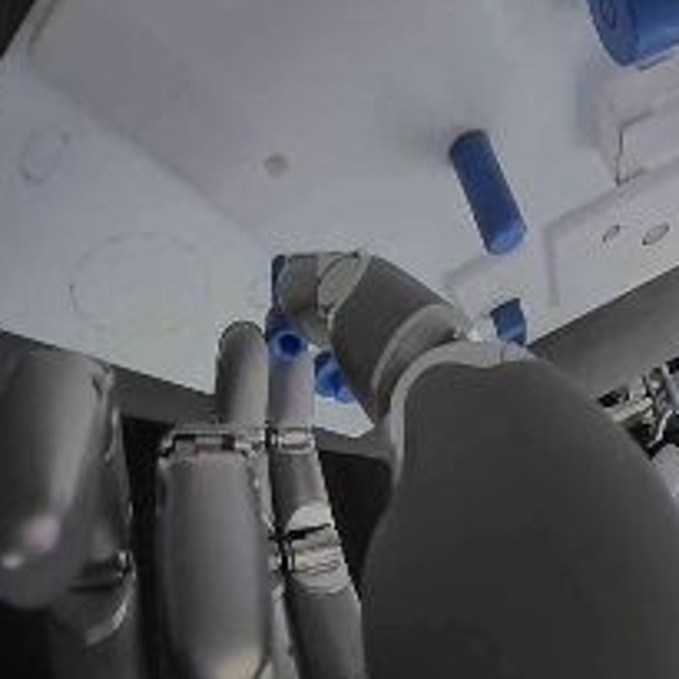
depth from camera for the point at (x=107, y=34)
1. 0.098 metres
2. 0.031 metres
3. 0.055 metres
1
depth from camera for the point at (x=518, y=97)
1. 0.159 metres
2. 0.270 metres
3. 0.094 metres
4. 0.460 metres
1
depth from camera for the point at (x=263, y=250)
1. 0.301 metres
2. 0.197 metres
2
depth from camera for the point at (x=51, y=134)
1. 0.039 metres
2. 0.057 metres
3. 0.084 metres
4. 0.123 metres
4
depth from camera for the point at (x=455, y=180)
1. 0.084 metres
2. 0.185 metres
2
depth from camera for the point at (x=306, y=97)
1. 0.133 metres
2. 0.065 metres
1
